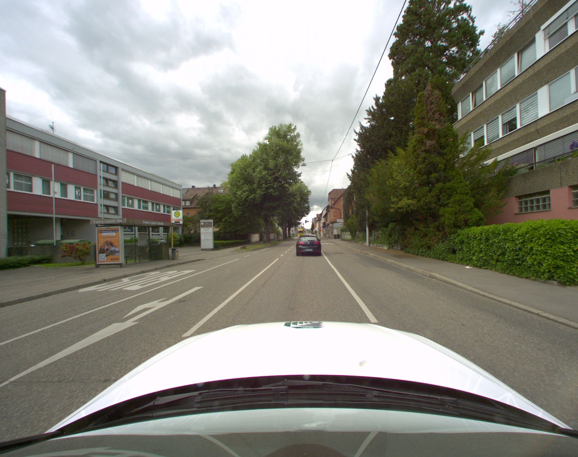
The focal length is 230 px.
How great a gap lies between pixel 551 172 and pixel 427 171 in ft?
13.3

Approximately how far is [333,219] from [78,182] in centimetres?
4387

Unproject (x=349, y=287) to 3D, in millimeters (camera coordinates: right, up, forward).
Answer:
(1718, -1636, 6449)

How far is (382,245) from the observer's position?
60.6 feet

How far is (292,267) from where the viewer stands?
10760mm

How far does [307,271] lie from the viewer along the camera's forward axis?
9242mm

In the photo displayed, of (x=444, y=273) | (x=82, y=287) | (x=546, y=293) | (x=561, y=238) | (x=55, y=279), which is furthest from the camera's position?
(x=55, y=279)

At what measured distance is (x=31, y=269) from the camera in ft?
48.0

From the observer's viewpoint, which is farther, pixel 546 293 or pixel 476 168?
pixel 476 168

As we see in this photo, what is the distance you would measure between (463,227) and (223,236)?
3444 cm

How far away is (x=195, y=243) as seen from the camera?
41.2 meters

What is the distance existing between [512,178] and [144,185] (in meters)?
37.5

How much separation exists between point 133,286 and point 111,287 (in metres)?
1.00

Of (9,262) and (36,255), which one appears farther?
(36,255)

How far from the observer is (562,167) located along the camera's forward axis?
7814 mm

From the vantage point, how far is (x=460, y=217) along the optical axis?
9373 millimetres

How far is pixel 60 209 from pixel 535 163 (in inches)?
1295

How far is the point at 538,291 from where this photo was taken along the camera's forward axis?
16.6 ft

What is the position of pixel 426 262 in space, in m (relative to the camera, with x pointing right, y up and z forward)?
(5.98, -1.47, 9.80)

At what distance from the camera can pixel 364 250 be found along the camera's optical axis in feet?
57.4

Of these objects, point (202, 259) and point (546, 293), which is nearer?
point (546, 293)

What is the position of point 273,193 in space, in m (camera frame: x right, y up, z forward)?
(-1.95, 4.52, 30.94)

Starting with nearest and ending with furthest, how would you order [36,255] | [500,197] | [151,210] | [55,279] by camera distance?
[55,279], [500,197], [36,255], [151,210]
